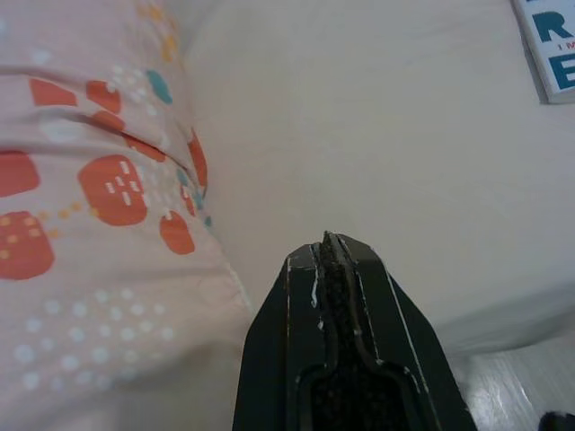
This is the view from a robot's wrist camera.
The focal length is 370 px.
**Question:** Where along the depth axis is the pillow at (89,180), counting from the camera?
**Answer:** about 15.8cm

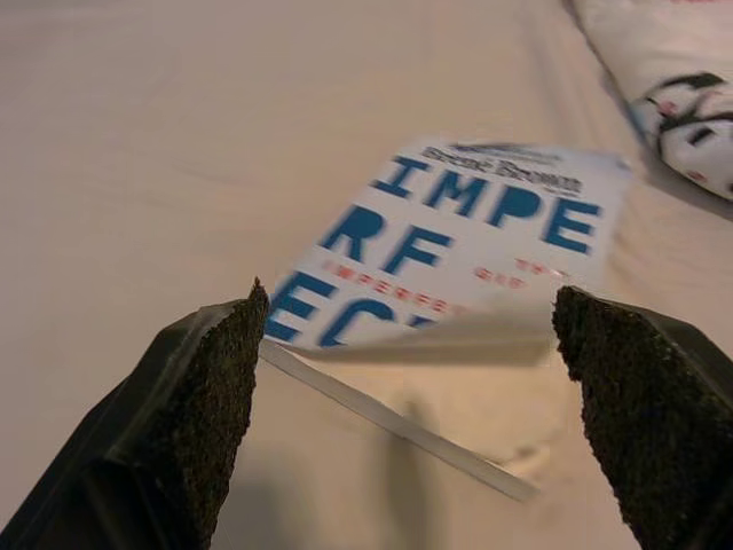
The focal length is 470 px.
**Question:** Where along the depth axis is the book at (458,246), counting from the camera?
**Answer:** about 18.8cm

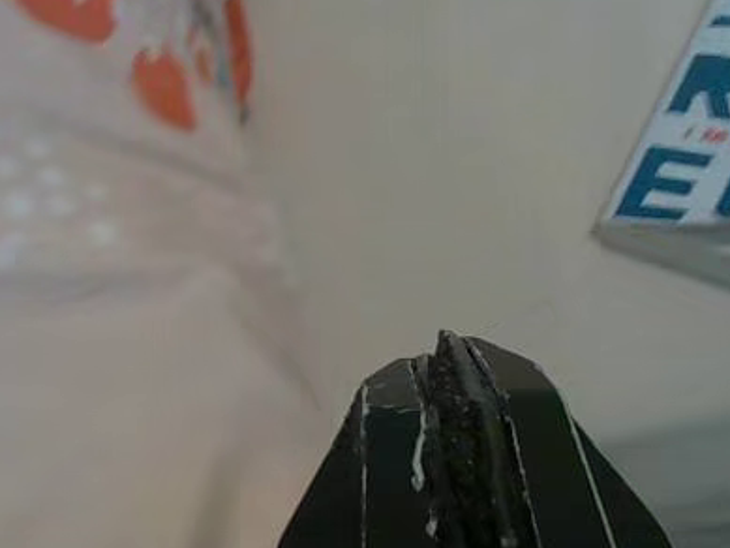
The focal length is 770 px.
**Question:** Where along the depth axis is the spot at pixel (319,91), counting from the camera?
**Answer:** about 25.7cm

